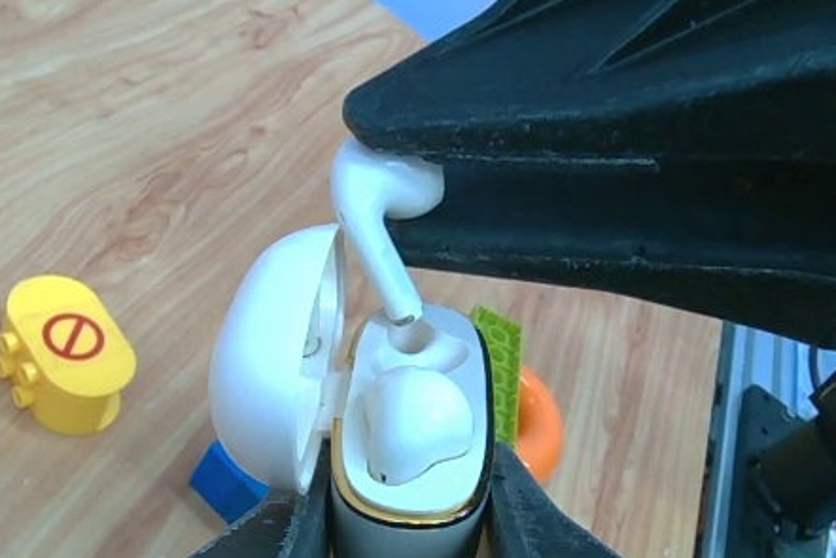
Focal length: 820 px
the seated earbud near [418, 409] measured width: 15 mm
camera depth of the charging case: 102 mm
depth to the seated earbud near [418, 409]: 109 mm
